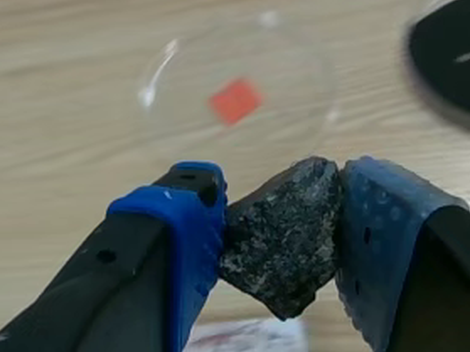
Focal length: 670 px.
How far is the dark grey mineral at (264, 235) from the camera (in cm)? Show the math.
Real size ≈ 2.2 cm
Edge pixels: (225, 232), (336, 241)
Apparent size = √((336 − 225)² + (241 − 232)²) = 111 px
Depth = focal length × real size ÷ apparent size = 670 × 2.2 ÷ 111 = 13.3 cm
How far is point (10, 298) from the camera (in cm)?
28.6
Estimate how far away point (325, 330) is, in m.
0.251
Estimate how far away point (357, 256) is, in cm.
12.3
